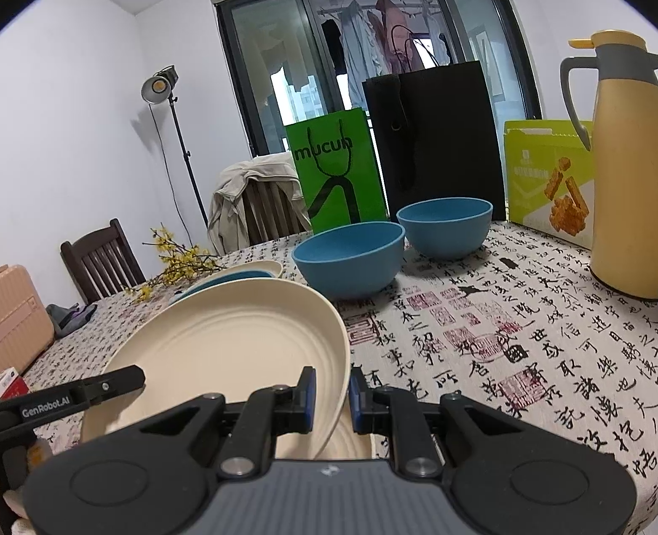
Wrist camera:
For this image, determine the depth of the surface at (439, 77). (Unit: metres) Approx. 0.524 metres
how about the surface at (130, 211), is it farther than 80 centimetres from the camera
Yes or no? Yes
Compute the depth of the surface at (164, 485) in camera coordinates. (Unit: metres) Approx. 0.041 metres
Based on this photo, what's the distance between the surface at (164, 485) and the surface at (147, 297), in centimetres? Approx. 76.9 centimetres
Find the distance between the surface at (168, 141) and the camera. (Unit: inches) Approx. 68.1 inches
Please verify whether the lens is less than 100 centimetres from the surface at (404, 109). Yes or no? Yes
